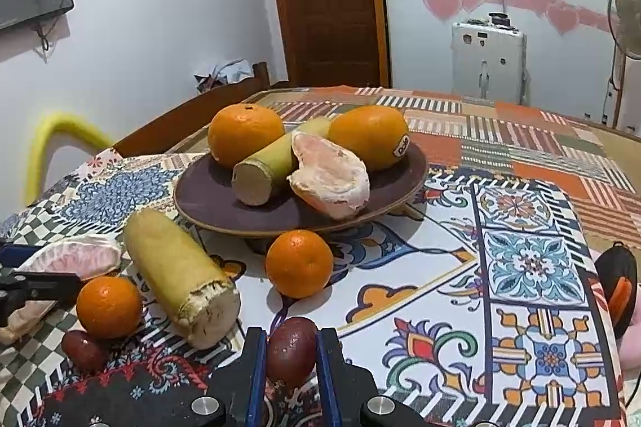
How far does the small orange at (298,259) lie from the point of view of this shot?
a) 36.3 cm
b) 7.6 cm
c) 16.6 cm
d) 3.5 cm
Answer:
c
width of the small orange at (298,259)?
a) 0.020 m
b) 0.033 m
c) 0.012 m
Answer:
b
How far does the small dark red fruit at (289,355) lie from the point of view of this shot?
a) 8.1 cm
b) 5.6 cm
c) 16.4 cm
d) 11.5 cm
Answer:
d
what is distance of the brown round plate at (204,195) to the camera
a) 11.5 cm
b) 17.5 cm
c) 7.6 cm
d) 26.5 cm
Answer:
d
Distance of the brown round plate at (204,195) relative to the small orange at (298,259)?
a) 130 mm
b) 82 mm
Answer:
a
